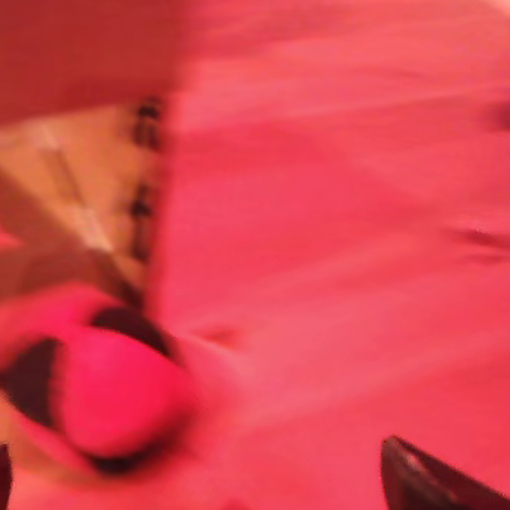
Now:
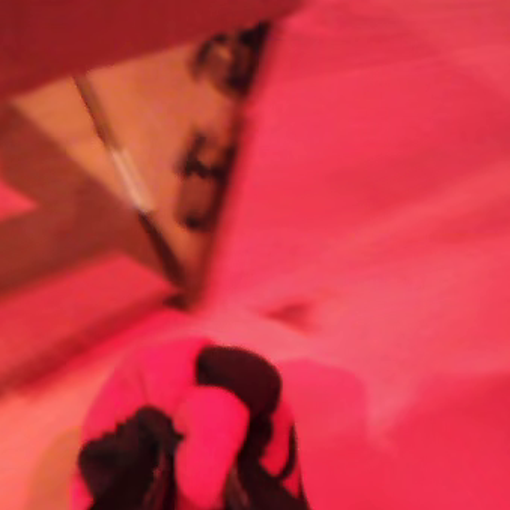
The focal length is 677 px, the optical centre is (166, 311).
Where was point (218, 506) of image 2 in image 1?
moved
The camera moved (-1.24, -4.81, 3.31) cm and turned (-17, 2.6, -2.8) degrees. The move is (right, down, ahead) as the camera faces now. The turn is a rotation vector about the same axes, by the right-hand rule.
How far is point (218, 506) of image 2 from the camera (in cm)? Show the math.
Match in image 1: it moved, so can't triangulate
Depth by eye ≈ 11.0 cm
